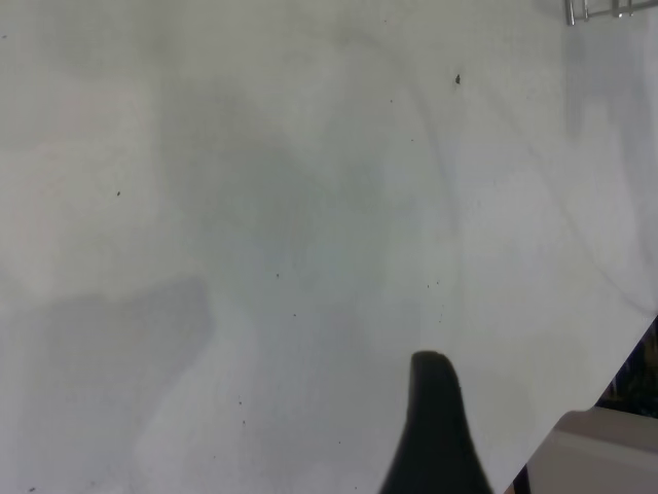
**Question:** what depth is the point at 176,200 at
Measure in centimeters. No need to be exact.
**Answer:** 20 cm.

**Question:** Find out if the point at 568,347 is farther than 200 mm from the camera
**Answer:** Yes.

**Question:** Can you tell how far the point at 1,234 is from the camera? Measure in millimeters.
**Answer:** 163 mm.

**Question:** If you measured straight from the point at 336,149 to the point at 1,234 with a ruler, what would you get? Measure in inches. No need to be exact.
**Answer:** 5 in.

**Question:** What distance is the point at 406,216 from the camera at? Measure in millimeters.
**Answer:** 290 mm.

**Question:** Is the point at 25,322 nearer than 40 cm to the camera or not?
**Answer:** Yes.

